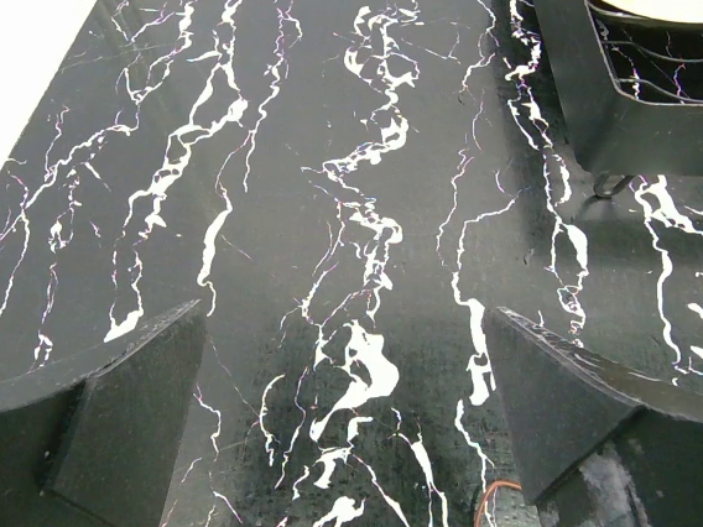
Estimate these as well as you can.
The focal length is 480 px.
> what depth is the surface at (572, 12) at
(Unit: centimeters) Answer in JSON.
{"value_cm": 26.1}
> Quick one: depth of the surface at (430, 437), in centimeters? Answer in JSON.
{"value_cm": 21.0}
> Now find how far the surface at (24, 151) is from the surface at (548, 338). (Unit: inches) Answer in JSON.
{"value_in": 13.1}
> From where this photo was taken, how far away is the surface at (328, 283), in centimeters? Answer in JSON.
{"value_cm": 25.0}
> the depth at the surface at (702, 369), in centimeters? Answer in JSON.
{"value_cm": 21.9}
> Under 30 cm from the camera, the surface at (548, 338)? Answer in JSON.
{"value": true}
